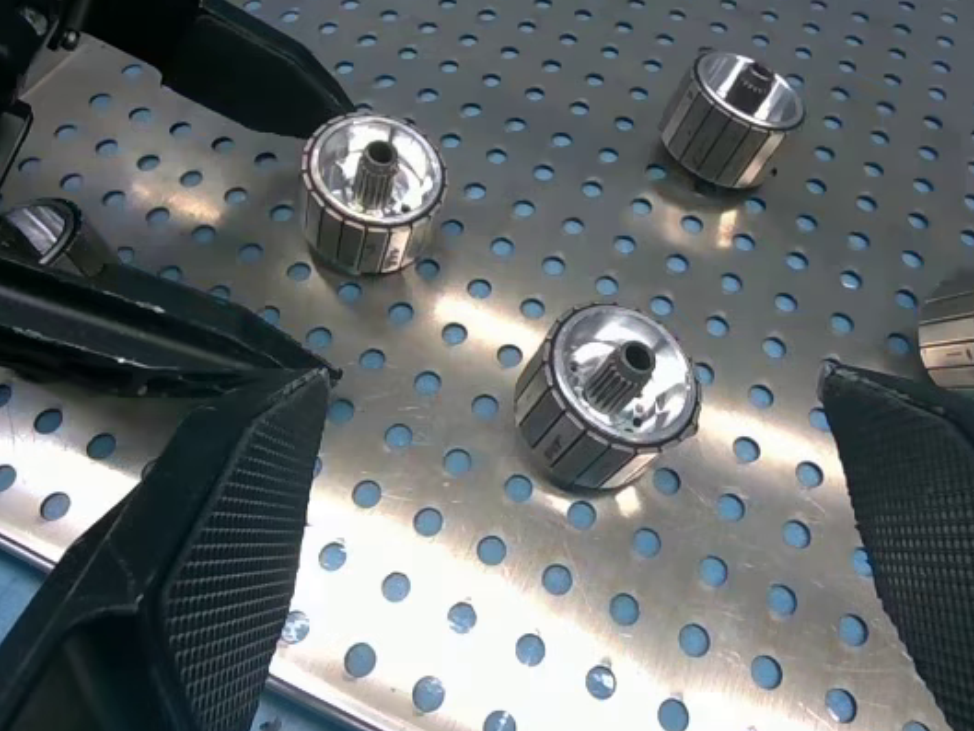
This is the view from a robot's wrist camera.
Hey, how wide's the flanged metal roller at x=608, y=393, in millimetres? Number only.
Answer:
44
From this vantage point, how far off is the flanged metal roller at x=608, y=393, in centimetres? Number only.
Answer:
16.4
